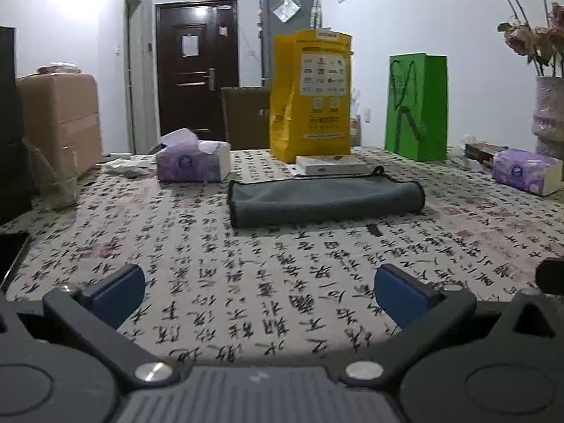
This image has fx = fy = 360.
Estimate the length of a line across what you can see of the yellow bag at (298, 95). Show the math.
True size ≈ 19.3 cm
Endpoints: (270, 95), (349, 96)
Size in pixels = √((349 − 270)² + (96 − 95)²) = 79 px
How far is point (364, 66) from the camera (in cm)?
227.0
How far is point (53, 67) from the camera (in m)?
0.617
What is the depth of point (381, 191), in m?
0.538
